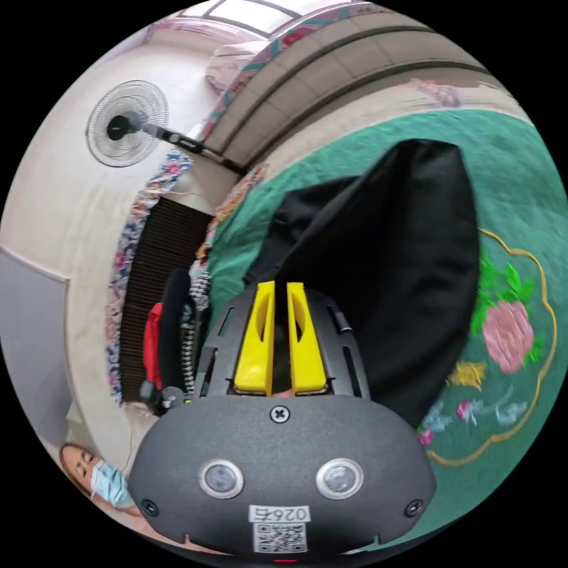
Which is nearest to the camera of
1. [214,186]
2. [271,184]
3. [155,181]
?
[271,184]

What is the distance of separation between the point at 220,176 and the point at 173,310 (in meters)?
1.646

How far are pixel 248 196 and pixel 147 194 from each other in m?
1.048

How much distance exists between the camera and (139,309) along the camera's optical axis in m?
1.063

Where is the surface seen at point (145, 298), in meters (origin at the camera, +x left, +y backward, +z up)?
(1.136, -1.098, -0.083)

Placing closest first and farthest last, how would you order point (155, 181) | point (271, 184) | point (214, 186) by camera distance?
point (271, 184) < point (155, 181) < point (214, 186)

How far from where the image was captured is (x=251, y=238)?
658 millimetres

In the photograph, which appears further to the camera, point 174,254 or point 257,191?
point 174,254

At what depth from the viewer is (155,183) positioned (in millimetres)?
1057

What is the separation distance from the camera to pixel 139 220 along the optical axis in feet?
3.281

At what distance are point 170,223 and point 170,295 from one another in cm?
89.6

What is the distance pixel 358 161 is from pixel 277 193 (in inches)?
12.71

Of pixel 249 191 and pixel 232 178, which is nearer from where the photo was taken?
pixel 249 191

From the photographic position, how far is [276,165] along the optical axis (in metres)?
0.683

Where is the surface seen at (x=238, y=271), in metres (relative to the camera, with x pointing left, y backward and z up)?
(0.191, -0.707, 0.072)

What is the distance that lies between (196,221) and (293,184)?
47.62 inches

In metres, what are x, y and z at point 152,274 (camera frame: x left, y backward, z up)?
(1.079, -1.135, 0.117)

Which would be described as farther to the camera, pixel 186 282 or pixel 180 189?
pixel 180 189

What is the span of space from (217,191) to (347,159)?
5.389ft

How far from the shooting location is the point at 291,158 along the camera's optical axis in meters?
0.593

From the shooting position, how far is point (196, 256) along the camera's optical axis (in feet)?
4.519

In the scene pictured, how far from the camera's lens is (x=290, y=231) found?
1.517 ft

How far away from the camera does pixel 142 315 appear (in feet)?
3.559
